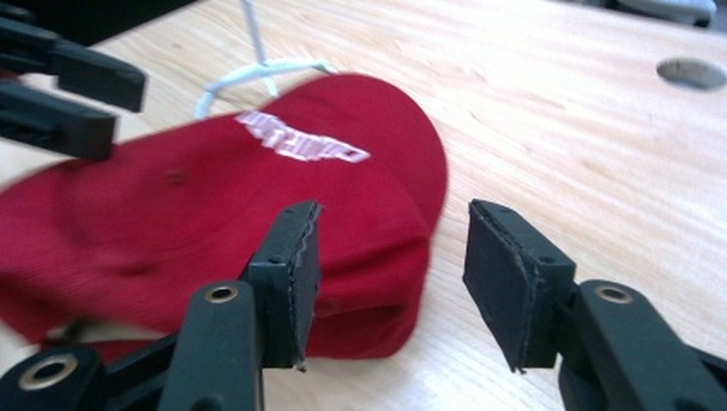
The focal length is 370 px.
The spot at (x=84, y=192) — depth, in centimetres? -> Close to 17.5 cm.
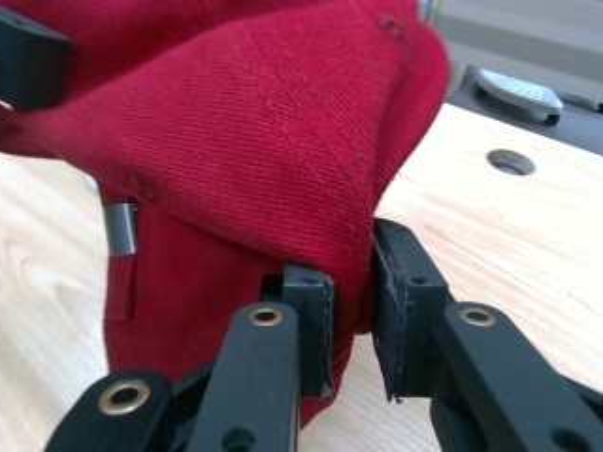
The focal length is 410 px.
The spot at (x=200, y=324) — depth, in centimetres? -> Close to 12.0 cm.
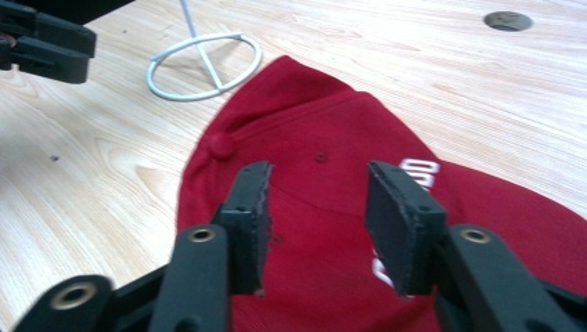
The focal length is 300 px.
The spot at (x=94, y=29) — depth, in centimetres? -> Close to 46.8 cm.
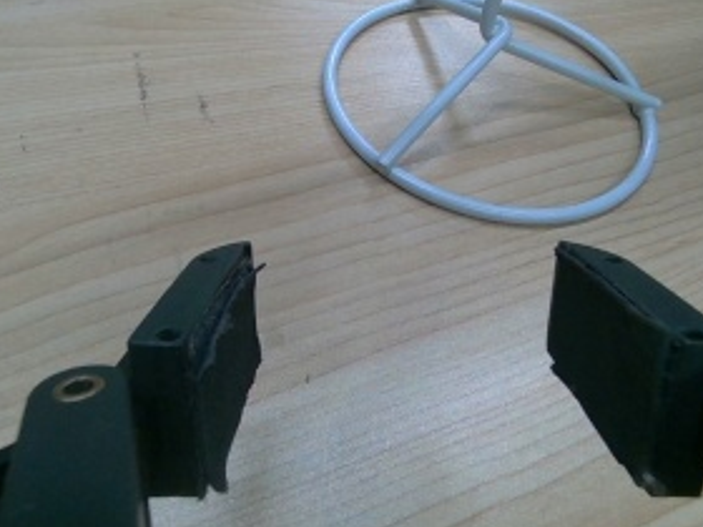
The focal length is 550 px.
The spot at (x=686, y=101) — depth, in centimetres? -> Close to 23.7 cm.
